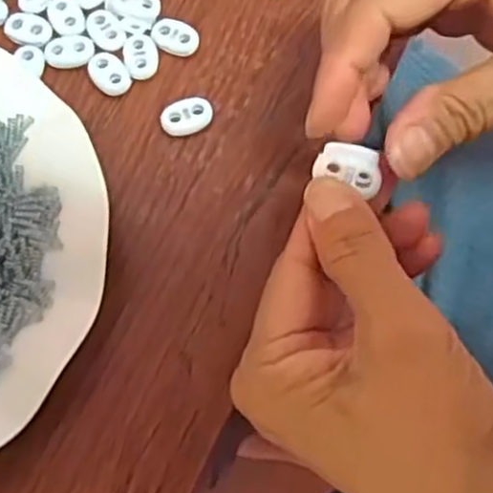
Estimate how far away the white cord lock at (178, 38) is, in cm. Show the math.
Endpoints: (151, 37), (199, 37)
Real span ≈ 2.2 cm
Span in pixels = 199 − 151 = 48 px
Focal length ≈ 720 px
Depth = focal length × real span / span in pixels = 720 × 2.2 / 48 = 33.0 cm
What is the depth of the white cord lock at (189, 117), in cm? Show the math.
Endpoints: (159, 116), (213, 116)
Real span ≈ 2.3 cm
Span in pixels = 213 − 159 = 54 px
Depth = focal length × real span / span in pixels = 720 × 2.3 / 54 = 30.7 cm
